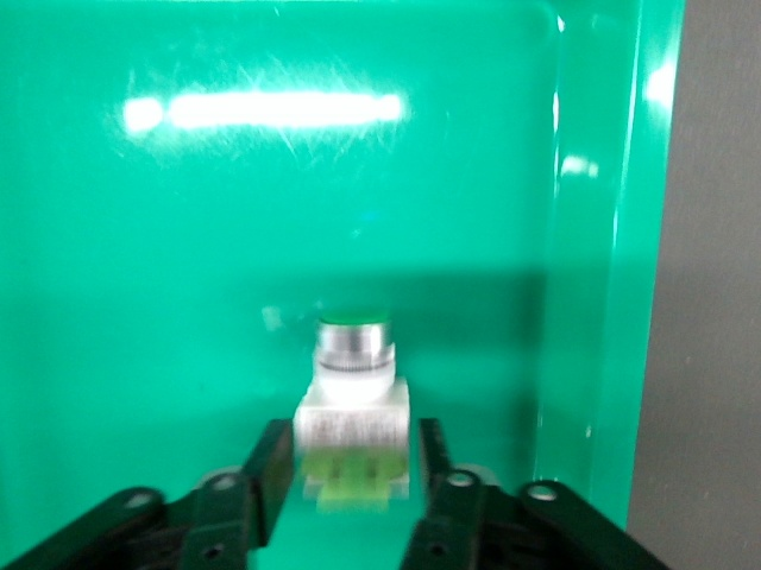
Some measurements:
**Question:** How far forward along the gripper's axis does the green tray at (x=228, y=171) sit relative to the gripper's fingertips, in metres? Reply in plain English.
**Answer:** The green tray at (x=228, y=171) lies ahead of the gripper tips, along the gripper axis, by 0.008 m.

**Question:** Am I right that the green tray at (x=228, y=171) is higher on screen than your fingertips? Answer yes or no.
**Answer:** Yes.

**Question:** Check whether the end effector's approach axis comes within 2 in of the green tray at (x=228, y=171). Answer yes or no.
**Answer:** no

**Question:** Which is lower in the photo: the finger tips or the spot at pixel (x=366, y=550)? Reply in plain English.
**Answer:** In the photo, the spot at pixel (x=366, y=550) appears lower than the finger tips.

